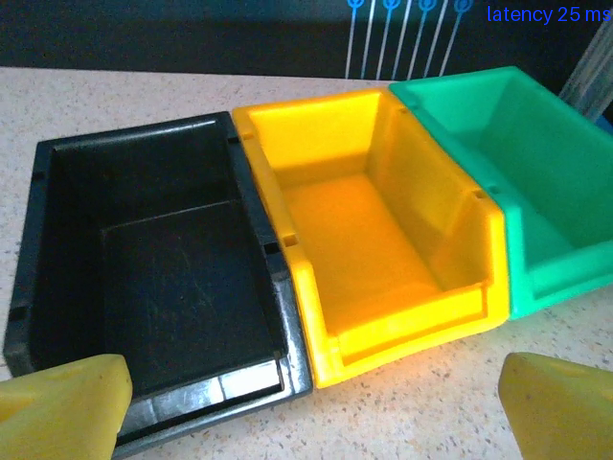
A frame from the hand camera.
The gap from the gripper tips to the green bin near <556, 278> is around 20 cm.
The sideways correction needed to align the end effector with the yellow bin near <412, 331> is 5 cm to the right.
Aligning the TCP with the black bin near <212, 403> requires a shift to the left.
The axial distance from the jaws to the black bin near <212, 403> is 6 cm.
